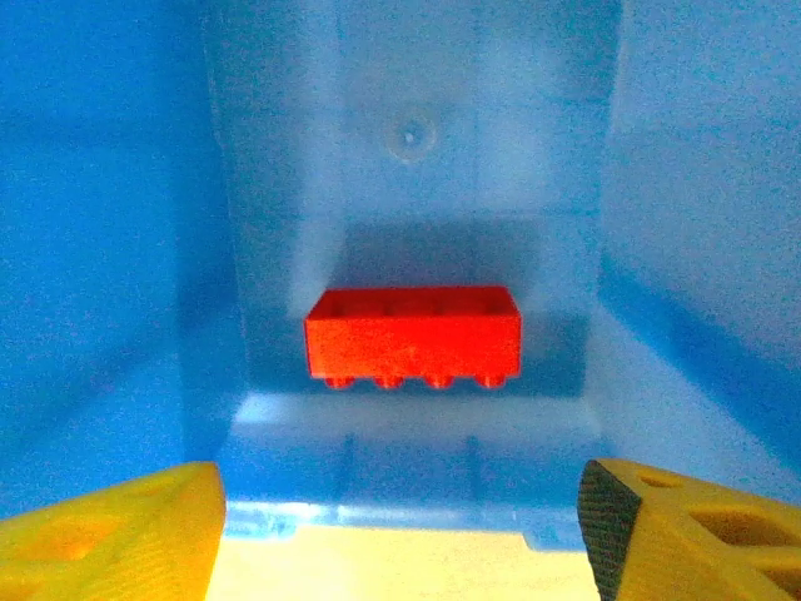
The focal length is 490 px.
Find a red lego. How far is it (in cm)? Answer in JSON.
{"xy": [413, 336], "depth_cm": 14.7}
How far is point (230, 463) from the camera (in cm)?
16.0
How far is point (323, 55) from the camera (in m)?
0.15
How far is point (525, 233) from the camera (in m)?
0.16
